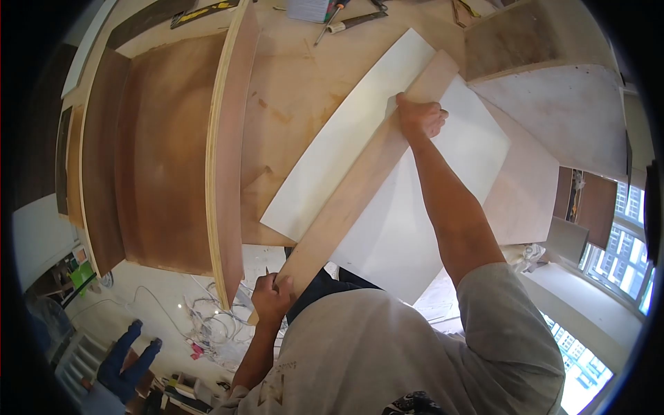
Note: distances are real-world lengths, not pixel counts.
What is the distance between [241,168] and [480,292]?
0.474 meters

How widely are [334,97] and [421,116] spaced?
19.1cm

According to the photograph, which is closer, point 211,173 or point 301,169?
point 211,173

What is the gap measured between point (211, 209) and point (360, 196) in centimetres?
31.6

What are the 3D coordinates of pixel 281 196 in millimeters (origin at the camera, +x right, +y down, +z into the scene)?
(-119, -37, 447)

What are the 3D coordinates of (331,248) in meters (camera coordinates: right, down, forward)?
(-0.013, 0.082, 0.495)

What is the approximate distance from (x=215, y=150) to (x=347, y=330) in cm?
33.5

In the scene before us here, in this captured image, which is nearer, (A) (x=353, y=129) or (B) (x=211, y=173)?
(B) (x=211, y=173)

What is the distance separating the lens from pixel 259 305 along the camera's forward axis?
433 mm

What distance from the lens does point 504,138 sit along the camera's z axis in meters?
0.523

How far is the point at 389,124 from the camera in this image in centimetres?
44.8

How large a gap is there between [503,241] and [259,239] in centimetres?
85.5

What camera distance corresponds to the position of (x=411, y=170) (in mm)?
483

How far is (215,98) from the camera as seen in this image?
24.6 centimetres

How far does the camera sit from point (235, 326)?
1.347 meters

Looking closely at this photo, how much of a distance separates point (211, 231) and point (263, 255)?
114.0 centimetres

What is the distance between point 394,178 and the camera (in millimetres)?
484

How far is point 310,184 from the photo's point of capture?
1.483 ft

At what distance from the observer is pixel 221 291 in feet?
1.047

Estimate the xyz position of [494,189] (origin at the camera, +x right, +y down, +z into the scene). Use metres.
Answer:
(0.514, -0.078, 0.552)
